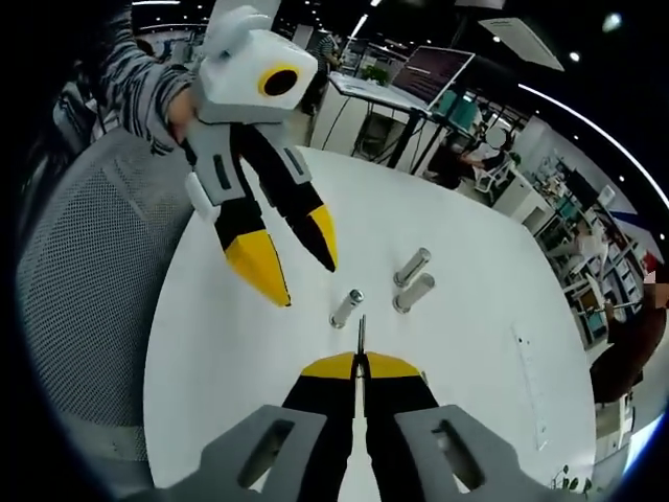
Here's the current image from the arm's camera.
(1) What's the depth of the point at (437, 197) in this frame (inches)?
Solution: 21.3 inches
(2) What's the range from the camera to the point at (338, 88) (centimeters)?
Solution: 43.3 centimeters
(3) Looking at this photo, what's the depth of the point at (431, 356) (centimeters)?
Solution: 25.0 centimeters
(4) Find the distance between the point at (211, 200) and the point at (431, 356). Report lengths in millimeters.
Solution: 283 millimeters
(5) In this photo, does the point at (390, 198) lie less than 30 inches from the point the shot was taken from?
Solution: yes
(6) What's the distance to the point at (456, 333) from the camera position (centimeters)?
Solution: 28.5 centimeters
